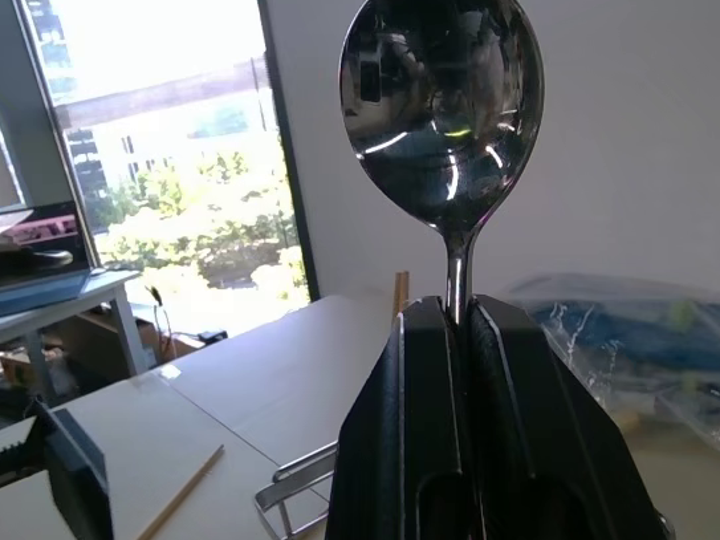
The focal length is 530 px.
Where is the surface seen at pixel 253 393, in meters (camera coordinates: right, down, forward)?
(-0.134, 0.156, 0.662)

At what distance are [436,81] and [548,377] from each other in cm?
6.7

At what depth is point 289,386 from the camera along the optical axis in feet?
2.174

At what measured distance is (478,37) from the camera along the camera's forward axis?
0.104 meters

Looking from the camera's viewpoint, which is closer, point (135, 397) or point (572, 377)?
point (572, 377)

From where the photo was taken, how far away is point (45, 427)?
0.749ft

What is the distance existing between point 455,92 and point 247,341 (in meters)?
0.760

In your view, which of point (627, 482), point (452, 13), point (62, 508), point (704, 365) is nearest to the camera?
point (627, 482)

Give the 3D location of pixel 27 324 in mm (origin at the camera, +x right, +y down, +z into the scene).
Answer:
(-717, 118, 1134)

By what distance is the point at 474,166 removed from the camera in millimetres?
109

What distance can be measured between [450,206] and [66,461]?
185mm

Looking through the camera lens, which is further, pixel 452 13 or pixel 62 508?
pixel 62 508

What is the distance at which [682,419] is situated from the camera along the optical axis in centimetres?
41.3

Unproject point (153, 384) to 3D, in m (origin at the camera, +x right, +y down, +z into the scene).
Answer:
(-0.285, 0.158, 0.725)

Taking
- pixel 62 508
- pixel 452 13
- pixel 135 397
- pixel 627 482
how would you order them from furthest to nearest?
pixel 135 397, pixel 62 508, pixel 452 13, pixel 627 482

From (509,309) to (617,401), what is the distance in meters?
0.410

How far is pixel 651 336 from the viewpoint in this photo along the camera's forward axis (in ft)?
1.489

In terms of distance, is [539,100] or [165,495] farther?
[165,495]

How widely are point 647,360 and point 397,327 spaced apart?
0.434 metres

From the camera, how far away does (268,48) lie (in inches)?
47.29

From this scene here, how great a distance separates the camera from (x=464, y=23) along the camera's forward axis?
104 millimetres

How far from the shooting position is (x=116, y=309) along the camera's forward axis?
4.306 ft
